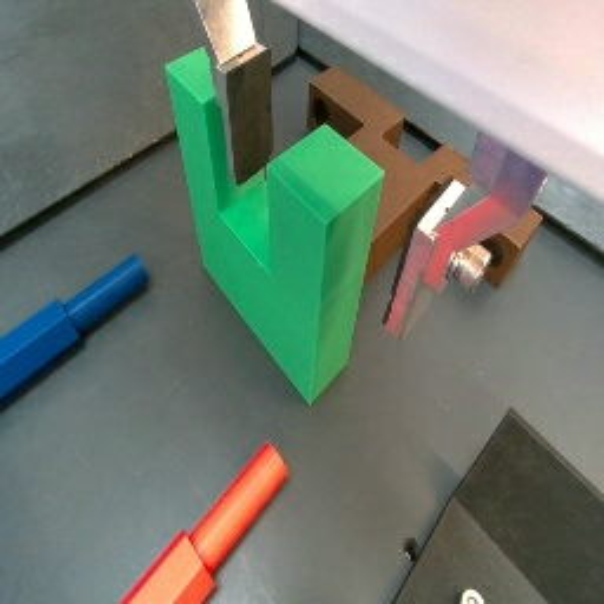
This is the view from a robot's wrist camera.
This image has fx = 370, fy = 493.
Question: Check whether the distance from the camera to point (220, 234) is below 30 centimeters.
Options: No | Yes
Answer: Yes

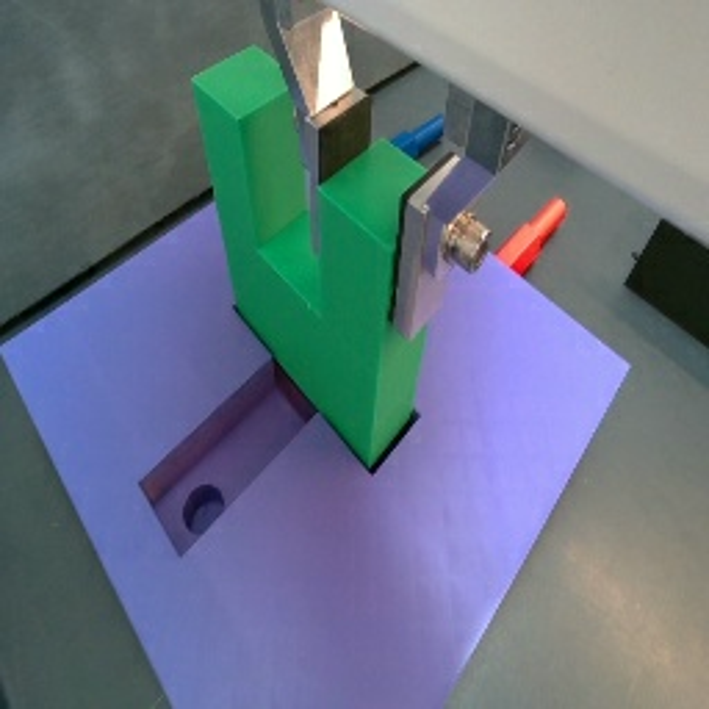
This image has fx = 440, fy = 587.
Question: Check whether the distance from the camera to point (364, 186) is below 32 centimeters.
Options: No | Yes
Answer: Yes

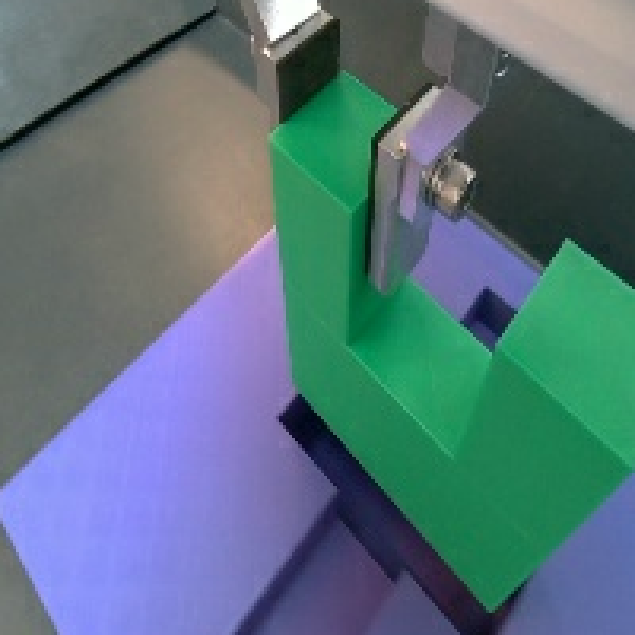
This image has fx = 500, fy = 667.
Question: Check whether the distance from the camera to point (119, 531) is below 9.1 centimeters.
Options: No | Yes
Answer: No

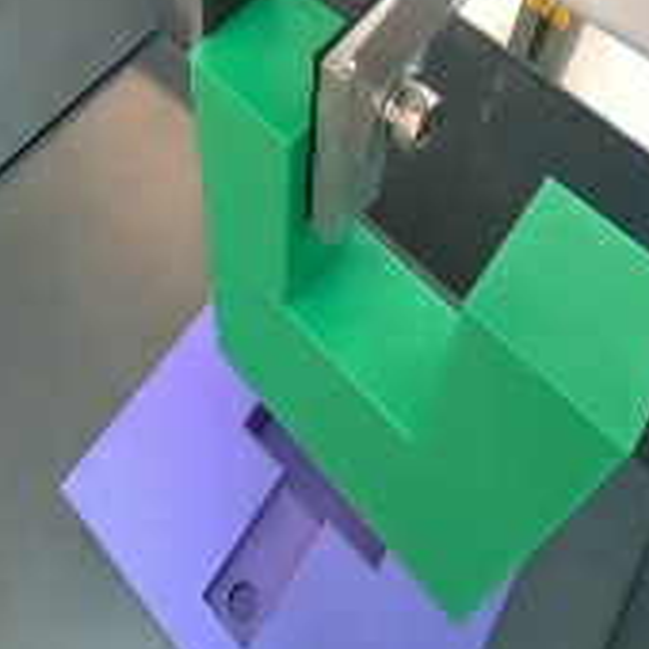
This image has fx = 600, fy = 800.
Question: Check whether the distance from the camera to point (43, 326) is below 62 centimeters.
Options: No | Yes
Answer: Yes

